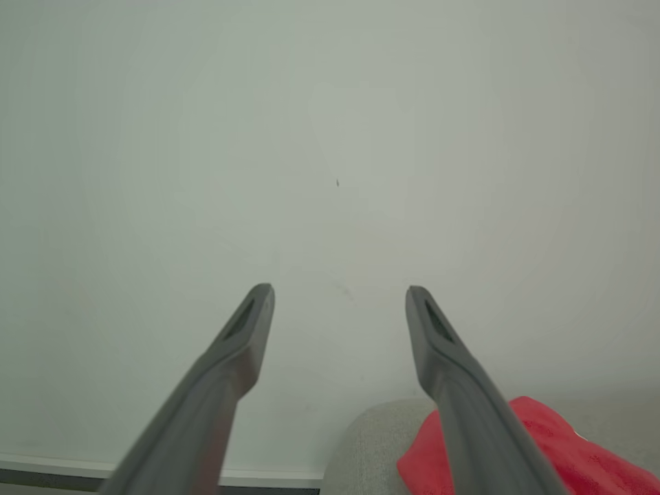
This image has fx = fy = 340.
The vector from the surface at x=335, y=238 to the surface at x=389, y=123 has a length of seventeen centimetres.
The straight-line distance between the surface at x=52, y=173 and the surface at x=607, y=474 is seventy centimetres.
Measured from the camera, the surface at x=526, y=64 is forty-four centimetres away.
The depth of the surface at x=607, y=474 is twenty-one centimetres.
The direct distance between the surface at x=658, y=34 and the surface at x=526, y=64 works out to eighteen centimetres.
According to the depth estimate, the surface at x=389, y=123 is forty-six centimetres from the camera.
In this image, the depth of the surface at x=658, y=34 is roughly forty-two centimetres.
